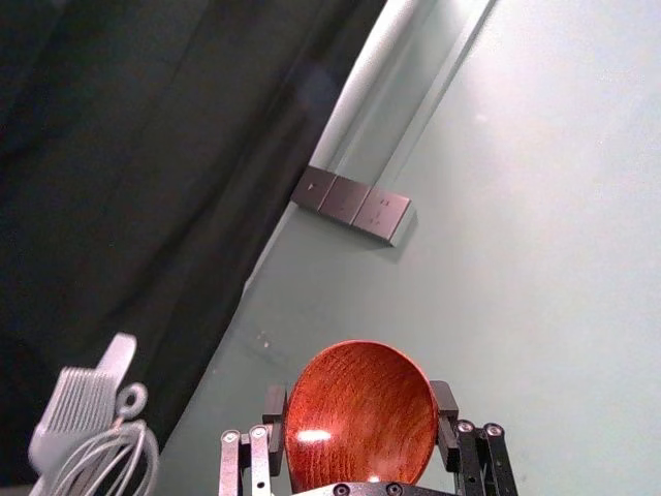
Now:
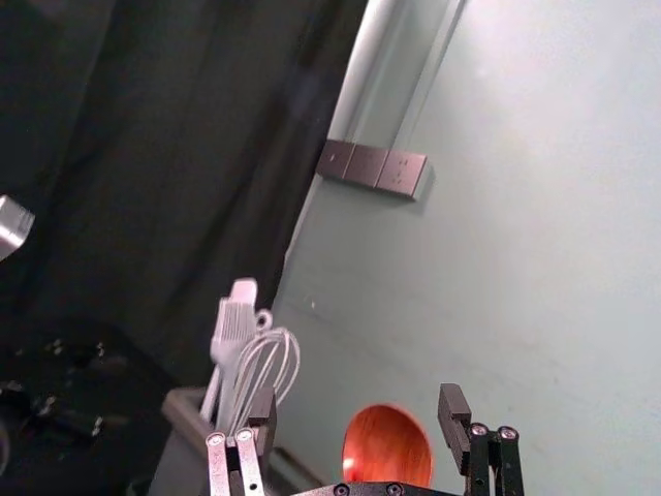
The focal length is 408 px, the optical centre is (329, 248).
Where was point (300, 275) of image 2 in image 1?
[257, 309]
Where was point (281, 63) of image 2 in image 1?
[267, 78]
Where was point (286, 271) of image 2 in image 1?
[244, 302]
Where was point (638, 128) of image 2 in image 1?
[644, 201]
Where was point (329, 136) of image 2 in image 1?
[311, 163]
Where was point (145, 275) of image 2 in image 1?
[78, 288]
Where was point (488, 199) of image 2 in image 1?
[471, 256]
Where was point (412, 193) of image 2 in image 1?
[390, 237]
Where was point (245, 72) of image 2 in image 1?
[225, 82]
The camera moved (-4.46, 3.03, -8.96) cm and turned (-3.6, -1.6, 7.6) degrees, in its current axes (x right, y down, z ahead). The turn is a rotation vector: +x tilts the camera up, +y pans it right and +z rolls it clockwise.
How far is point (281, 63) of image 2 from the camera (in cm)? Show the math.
Match in image 1: (267, 78)
Lens distortion: small
With the camera's turn undone = (267, 78) rotated by (3.6, 1.6, -7.6) degrees = (253, 57)
Parallax in x = 253 - 281 = -28 px
Pixels from centre = 253 - 329 = -76 px
Depth = (focal length * move right - pixels from centre * move ahead) / parallax = (408 * (-4.46) - (-76) * (-8.96)) / (-28) = (-1819.68 - 680.96) / (-28) = -2500.64 / (-28) = 89.3 cm
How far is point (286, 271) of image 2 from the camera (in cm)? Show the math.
Match in image 1: (244, 302)
Lens distortion: small
With the camera's turn undone = (244, 302) rotated by (3.6, 1.6, -7.6) degrees = (262, 286)
Parallax in x = 262 - 286 = -24 px
Pixels from centre = 262 - 329 = -67 px
Depth = (focal length * move right - pixels from centre * move ahead) / parallax = (408 * (-4.46) - (-67) * (-8.96)) / (-24) = (-1819.68 - 600.32) / (-24) = -2420 / (-24) = 100.8 cm
